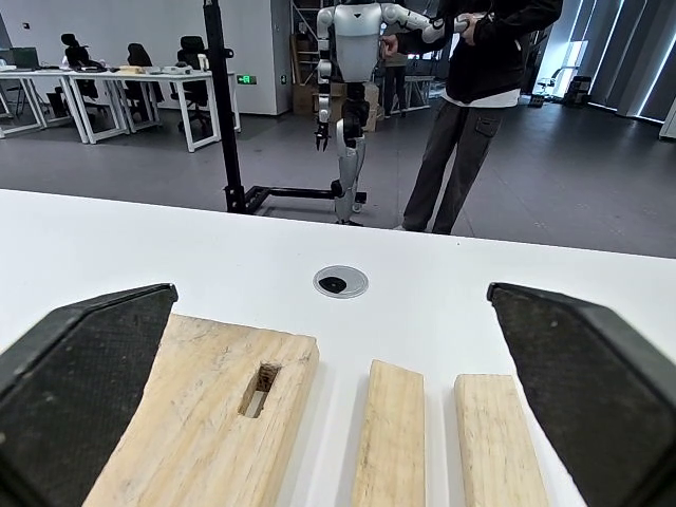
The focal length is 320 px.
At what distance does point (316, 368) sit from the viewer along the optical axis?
23.4cm

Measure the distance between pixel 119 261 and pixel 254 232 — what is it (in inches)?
5.99

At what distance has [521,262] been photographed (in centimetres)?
37.6

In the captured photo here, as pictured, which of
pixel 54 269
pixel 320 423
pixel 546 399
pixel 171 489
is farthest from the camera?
pixel 54 269

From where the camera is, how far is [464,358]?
0.26 m

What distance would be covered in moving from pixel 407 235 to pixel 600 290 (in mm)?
214

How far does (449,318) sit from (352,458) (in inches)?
6.19

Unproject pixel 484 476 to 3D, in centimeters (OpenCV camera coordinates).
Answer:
(7.6, 10.3, 16.3)

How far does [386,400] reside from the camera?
19.9cm

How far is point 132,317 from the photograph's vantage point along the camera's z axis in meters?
0.08

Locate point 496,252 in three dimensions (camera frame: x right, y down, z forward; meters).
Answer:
(0.198, -0.025, 0.392)

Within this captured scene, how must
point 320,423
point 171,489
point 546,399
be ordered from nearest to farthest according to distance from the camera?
point 546,399 → point 171,489 → point 320,423

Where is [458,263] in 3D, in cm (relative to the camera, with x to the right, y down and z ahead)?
(14.3, -1.1, 37.0)

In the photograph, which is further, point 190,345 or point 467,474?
point 190,345

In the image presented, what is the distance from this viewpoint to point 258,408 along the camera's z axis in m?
0.20

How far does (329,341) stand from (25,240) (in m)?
0.41

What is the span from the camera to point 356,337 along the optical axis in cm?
27.2

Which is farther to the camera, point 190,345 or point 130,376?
point 190,345

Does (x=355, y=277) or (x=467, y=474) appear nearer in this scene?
(x=467, y=474)

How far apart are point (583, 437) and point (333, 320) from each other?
0.773ft

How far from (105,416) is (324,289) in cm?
26.2

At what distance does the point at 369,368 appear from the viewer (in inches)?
9.68

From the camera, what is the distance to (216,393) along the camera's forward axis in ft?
0.64
